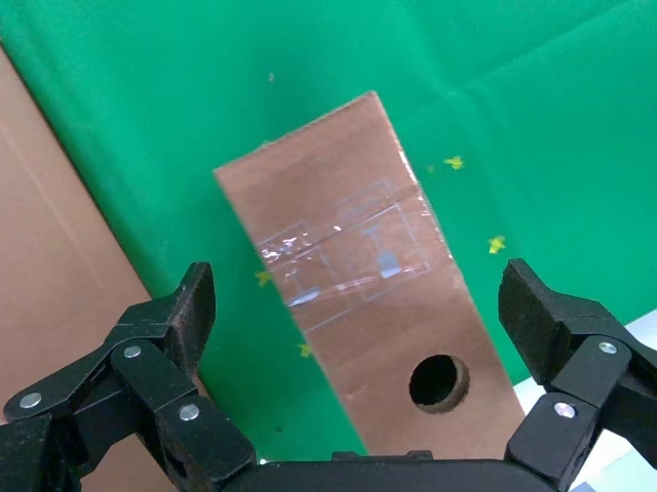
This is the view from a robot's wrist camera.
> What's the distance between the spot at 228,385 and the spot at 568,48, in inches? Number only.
12.7
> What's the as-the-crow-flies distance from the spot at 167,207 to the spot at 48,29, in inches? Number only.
4.9
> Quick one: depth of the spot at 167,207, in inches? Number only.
11.1
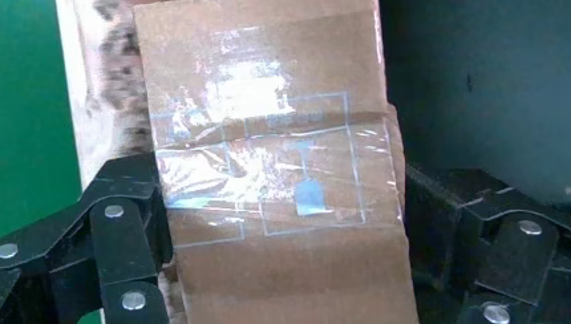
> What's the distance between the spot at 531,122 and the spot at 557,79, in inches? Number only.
1.2
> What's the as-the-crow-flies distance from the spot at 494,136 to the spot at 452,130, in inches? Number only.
1.0
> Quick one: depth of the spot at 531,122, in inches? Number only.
14.4
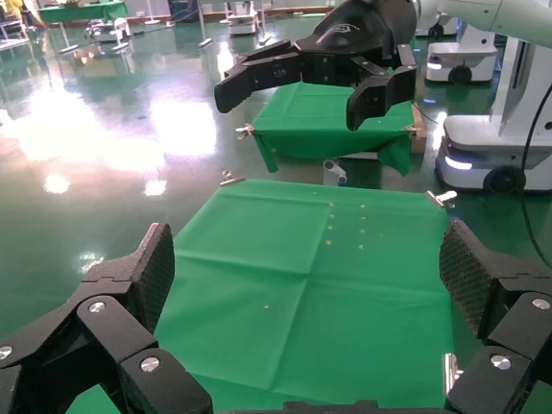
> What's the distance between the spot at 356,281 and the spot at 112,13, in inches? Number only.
204.9
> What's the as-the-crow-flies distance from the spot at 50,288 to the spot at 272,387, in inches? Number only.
41.9
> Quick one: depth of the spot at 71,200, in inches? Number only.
73.2
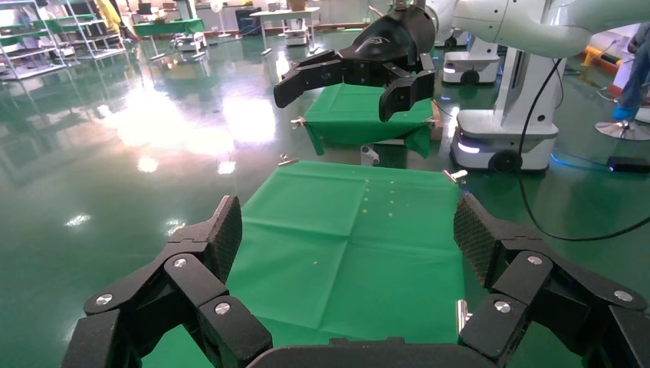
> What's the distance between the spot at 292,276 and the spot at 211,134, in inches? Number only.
72.5
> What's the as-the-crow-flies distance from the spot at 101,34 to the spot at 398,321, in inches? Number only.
243.1
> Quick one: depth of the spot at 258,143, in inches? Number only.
86.1
